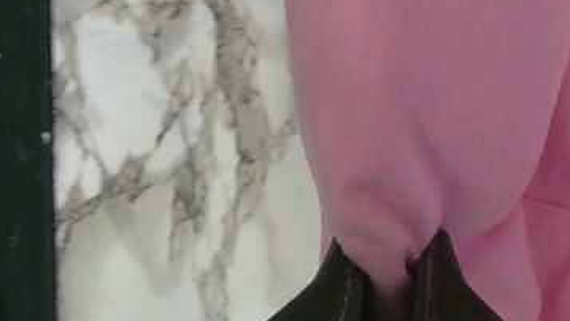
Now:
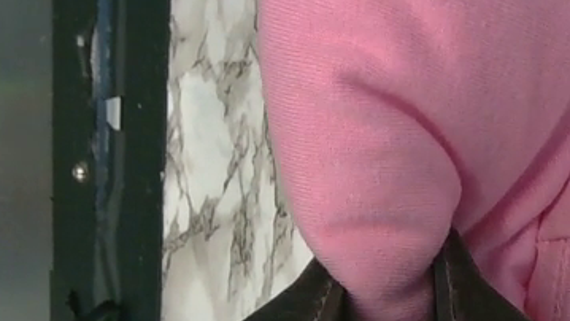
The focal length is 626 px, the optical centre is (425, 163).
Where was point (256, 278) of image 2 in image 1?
[212, 233]
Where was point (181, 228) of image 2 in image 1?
[88, 192]
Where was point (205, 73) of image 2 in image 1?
[118, 14]
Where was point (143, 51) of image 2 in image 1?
out of view
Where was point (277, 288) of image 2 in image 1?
[243, 238]
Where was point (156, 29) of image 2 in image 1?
out of view
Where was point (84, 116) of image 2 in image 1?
out of view
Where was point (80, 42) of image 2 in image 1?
out of view
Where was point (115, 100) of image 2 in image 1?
out of view
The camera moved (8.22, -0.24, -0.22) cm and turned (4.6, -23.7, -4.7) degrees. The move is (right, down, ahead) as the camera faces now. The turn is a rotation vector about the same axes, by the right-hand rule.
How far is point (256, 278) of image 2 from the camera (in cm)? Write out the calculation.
Match in image 1: (212, 233)
Lens distortion: small
Without the rotation = (212, 233) rotated by (-4.6, 23.7, 4.7) degrees = (471, 273)
Parallax in x = 471 − 256 = 215 px
Pixels from centre = 471 − 425 = 46 px
Depth = (focal length × move right − pixels from centre × move ahead) ÷ parallax = (626 × 8.22 − 46 × (-0.22)) ÷ 215 = (5145.72 − (-10.12)) ÷ 215 = 5155.84 ÷ 215 = 24.0 cm
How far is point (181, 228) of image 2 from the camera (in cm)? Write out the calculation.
Match in image 1: (88, 192)
Lens distortion: small
Without the rotation = (88, 192) rotated by (-4.6, 23.7, 4.7) degrees = (371, 222)
Parallax in x = 371 − 181 = 190 px
Pixels from centre = 371 − 425 = -54 px
Depth = (focal length × move right − pixels from centre × move ahead) ÷ parallax = (626 × 8.22 − (-54) × (-0.22)) ÷ 190 = (5145.72 − 11.88) ÷ 190 = 5133.84 ÷ 190 = 27.0 cm
